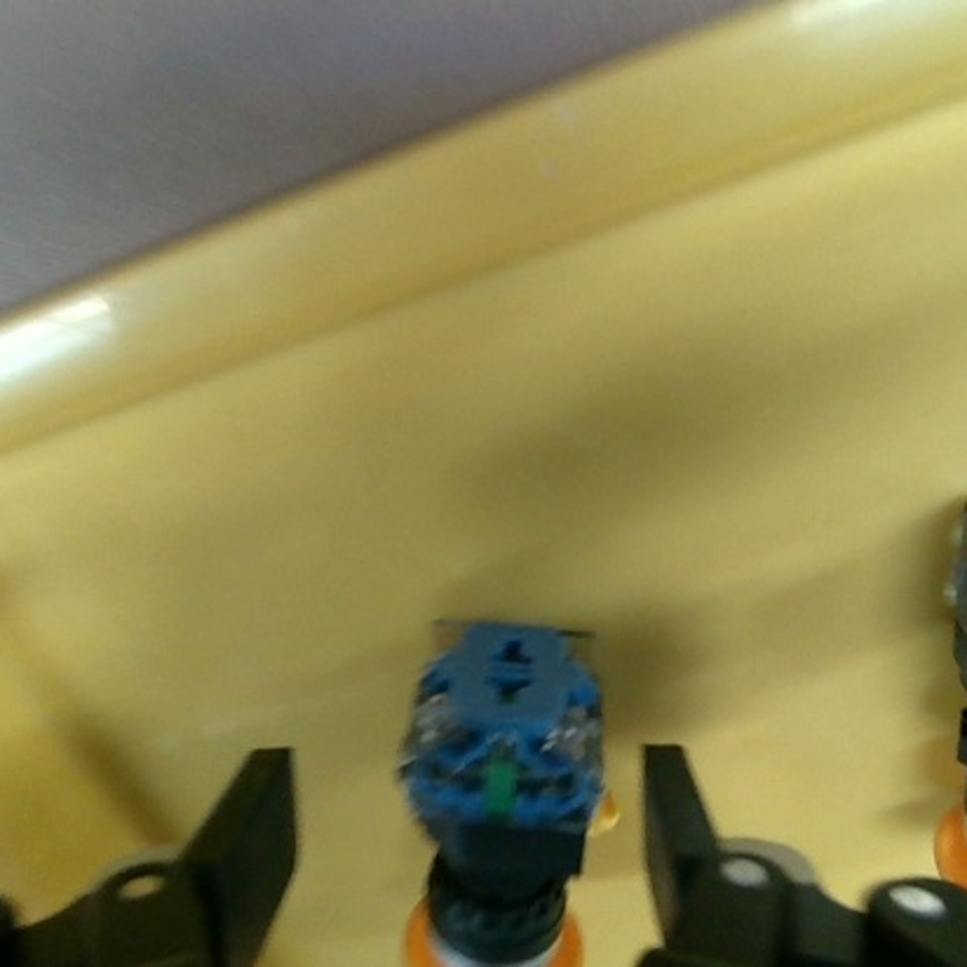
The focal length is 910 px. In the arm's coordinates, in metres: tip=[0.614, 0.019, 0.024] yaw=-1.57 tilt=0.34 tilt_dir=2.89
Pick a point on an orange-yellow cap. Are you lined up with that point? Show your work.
Orange-yellow cap: at (501, 810)
Spot straight below the gripper: (466, 784)
Gap right in the picture ≈ 0.007 m
Gap up in the picture ≈ -0.004 m
Picture right, in the arm's axes = (cos(yaw), sin(yaw)) = (cos(-1.57), sin(-1.57)) = (0.001, -1.000)
Picture up, in the arm's axes = (-sin(yaw), cos(yaw)) = (1.000, 0.001)
Move = gap right × picture right + gap up × picture up = 0.007 × (0.001, -1.000) + (-0.004) × (1.000, 0.001) = (-0.004, -0.007) m
Target = tip + move = (0.614, 0.019) + (-0.004, -0.007) = (0.610, 0.012) m
Length of the move = √((-0.004)² + (-0.007)²) = 0.008 m
Lined up (within 0.02 m)? 0.008 < 0.02, so yes
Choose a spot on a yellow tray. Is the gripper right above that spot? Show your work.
Yellow tray: at (475, 207)
Spot straight below the gripper: (466, 784)
Gap right in the picture ≈ 0.004 m
Gap up in the picture ≈ 0.101 m
Picture right, in the arm's axes = (cos(yaw), sin(yaw)) = (cos(-1.57), sin(-1.57)) = (0.001, -1.000)
Picture up, in the arm's axes = (-sin(yaw), cos(yaw)) = (1.000, 0.001)
Move = gap right × picture right + gap up × picture up = 0.004 × (0.001, -1.000) + 0.101 × (1.000, 0.001) = (0.101, -0.004) m
Target = tip + move = (0.614, 0.019) + (0.101, -0.004) = (0.715, 0.015) m
Length of the move = √(0.101² + (-0.004)²) = 0.101 m
Lined up (within 0.02 m)? 0.101 ≥ 0.02, so no
